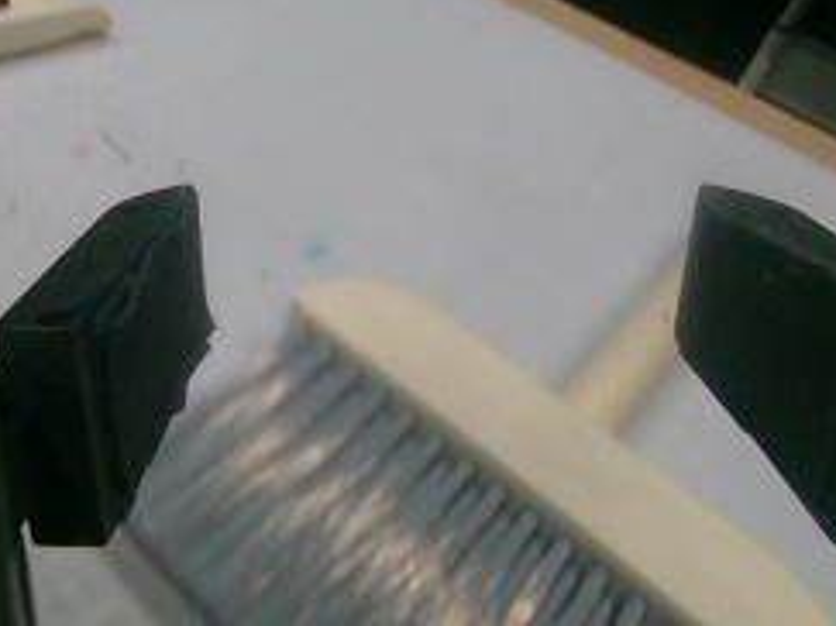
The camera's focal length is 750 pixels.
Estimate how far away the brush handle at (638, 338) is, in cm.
23.1
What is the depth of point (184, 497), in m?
0.170
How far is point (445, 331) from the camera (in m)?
0.211
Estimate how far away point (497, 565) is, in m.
0.170
